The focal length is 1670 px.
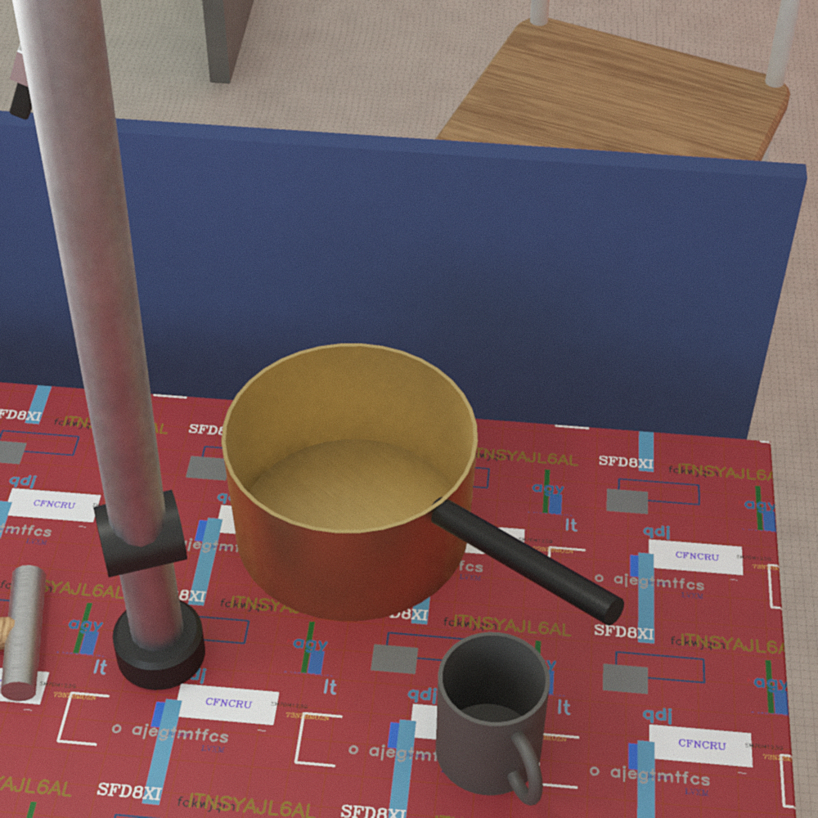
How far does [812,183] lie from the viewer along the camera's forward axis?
3.068 m

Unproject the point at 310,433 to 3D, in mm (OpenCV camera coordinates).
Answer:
(-85, 21, 1435)

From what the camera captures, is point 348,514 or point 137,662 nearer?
point 137,662

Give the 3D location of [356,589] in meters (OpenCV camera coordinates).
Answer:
(-0.041, 0.140, 1.292)

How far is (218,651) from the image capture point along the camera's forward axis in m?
1.303

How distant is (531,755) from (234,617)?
0.293 meters

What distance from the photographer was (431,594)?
1.340 meters

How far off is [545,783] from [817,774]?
111.4 cm

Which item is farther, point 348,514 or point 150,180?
point 150,180

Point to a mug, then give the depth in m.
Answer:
[492, 694], 1.258 m

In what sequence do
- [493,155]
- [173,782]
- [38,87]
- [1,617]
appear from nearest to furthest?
[38,87] → [173,782] → [1,617] → [493,155]

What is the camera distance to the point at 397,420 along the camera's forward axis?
4.668 ft

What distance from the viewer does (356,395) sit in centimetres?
141.2

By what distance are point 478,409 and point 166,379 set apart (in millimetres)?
318

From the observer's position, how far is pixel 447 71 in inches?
129.80

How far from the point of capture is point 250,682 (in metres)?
1.284

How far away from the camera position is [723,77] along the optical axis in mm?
2516

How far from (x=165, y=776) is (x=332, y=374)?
0.361 meters
